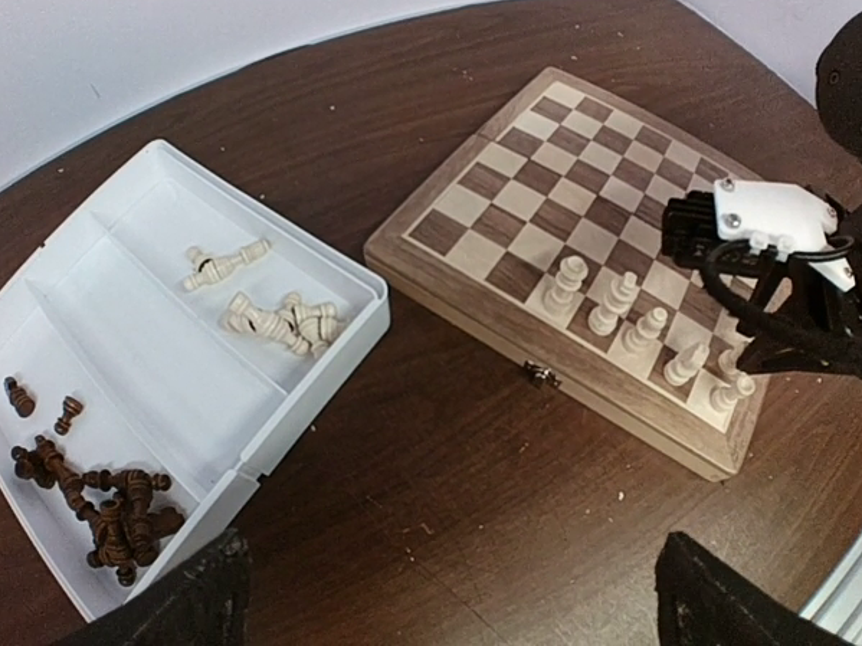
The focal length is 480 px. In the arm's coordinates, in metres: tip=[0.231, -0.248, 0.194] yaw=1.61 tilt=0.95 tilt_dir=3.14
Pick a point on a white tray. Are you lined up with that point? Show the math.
White tray: pixel (196, 402)
Where the gripper would land, going straight down: (436, 569)
Offset right in the image ≈ -0.160 m
Offset up in the image ≈ 0.092 m
Image right, in the arm's axes = (cos(yaw), sin(yaw)) = (cos(1.61), sin(1.61)) = (-0.039, 0.999)
Image up, in the arm's axes = (-sin(yaw), cos(yaw)) = (-0.999, -0.039)
Move = offset right × image right + offset up × image up = -0.160 × (-0.039, 0.999) + 0.092 × (-0.999, -0.039) = (-0.086, -0.163) m
Goal = tip + move = (0.231, -0.248) + (-0.086, -0.163) = (0.145, -0.411) m
Length of the move = √((-0.086)² + (-0.163)²) = 0.184 m
Lined up (within 0.02 m)? 0.184 ≥ 0.02, so no
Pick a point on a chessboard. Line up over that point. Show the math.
Chessboard: pixel (573, 171)
Where the gripper would land, going straight down: (436, 569)
Offset right in the image ≈ 0.102 m
Offset up in the image ≈ 0.280 m
Image right, in the arm's axes = (cos(yaw), sin(yaw)) = (cos(1.61), sin(1.61)) = (-0.039, 0.999)
Image up, in the arm's axes = (-sin(yaw), cos(yaw)) = (-0.999, -0.039)
Move = offset right × image right + offset up × image up = 0.102 × (-0.039, 0.999) + 0.280 × (-0.999, -0.039) = (-0.284, 0.091) m
Goal = tip + move = (0.231, -0.248) + (-0.284, 0.091) = (-0.053, -0.157) m
Length of the move = √((-0.284)² + 0.091²) = 0.298 m
Lined up to begin with (within 0.02 m)? 0.298 ≥ 0.02, so no
